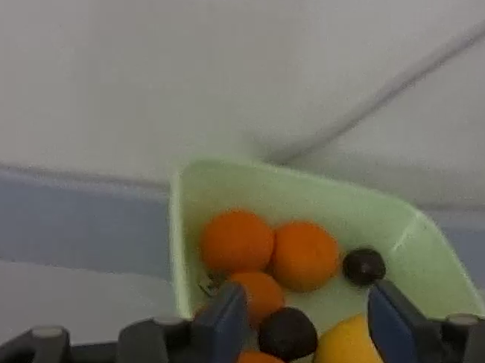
In the real scene, the light green basket at x=424, y=267 and the small orange fruit at x=304, y=260 are separated by 8.3 cm, point to point.
The camera is separated from the small orange fruit at x=304, y=260 by 29.3 cm.
Looking through the camera, the light green basket is about 33.1 cm away.
Edge to edge, the small orange fruit at x=304, y=260 spans 3.8 cm.
